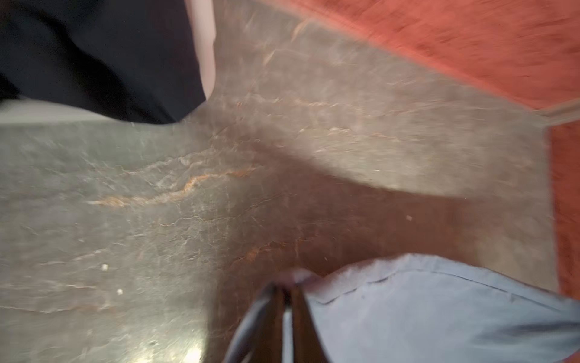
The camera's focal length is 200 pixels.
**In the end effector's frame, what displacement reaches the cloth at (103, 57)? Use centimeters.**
left: 11.2 centimeters, up: 9.5 centimeters, forward: 8.5 centimeters

